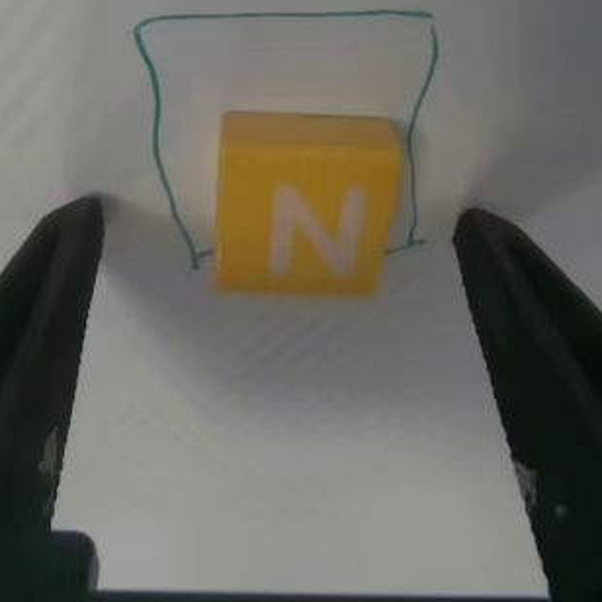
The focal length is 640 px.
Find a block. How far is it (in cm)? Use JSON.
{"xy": [307, 165], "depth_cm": 10.3}
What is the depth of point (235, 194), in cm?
10.6
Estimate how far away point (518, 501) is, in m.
0.171
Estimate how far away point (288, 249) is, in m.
0.112
